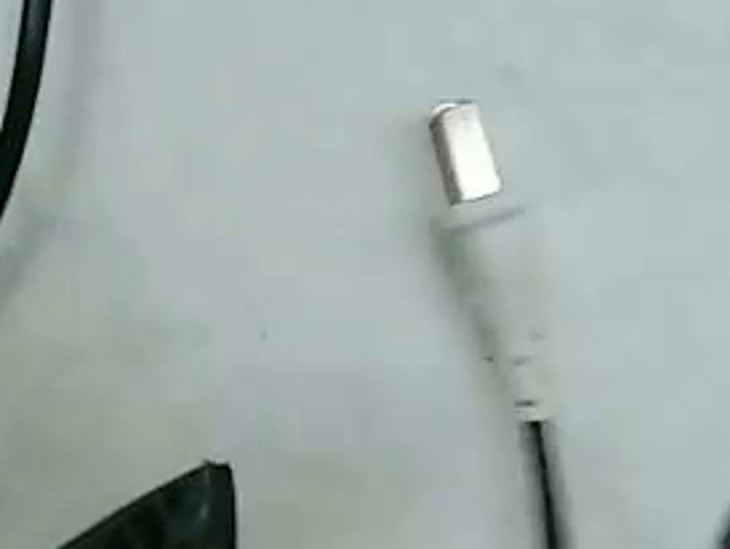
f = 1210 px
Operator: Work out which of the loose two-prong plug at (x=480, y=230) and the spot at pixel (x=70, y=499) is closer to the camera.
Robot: the loose two-prong plug at (x=480, y=230)
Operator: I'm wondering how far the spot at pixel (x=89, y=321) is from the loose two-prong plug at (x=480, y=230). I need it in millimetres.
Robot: roughly 81 mm
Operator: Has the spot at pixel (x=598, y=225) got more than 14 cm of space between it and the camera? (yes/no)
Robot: yes
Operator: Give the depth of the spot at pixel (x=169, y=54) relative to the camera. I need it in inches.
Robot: roughly 8.8 in
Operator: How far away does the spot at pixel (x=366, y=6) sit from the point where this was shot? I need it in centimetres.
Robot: roughly 21.1 cm
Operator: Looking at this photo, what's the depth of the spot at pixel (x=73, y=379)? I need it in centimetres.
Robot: roughly 23.9 cm
